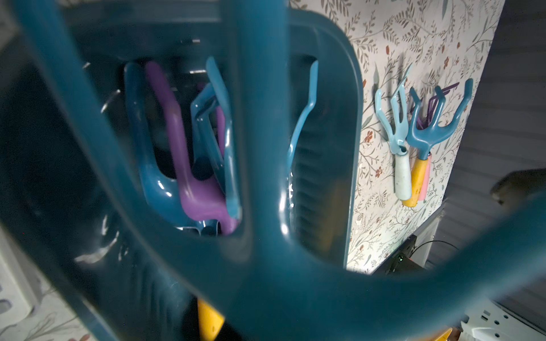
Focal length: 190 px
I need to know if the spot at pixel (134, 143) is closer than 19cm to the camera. Yes
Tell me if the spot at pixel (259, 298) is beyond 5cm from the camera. Yes
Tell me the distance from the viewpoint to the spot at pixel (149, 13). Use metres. Maybe 0.063m.
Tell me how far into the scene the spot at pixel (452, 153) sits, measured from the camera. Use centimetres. Maybe 47.8cm.
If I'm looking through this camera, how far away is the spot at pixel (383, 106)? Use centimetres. About 25.5cm.
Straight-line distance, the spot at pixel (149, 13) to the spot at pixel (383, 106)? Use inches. Around 10.7in, point to point.
